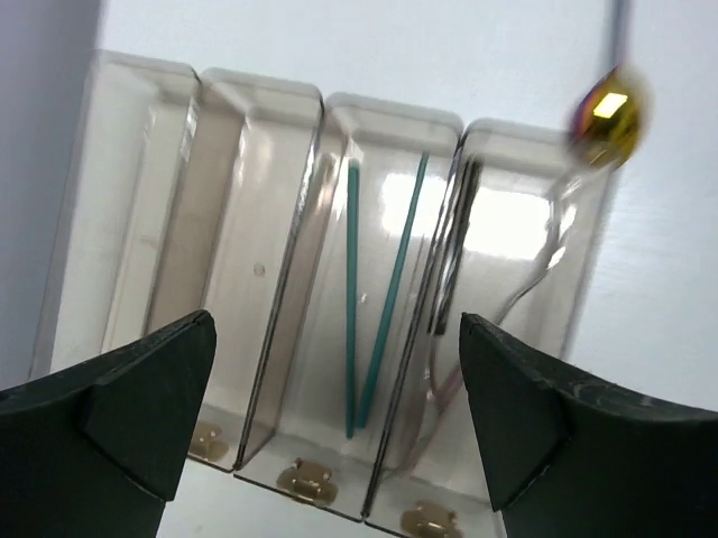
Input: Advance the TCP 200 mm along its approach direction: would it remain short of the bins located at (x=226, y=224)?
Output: no
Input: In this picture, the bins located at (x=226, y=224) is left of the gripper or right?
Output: left
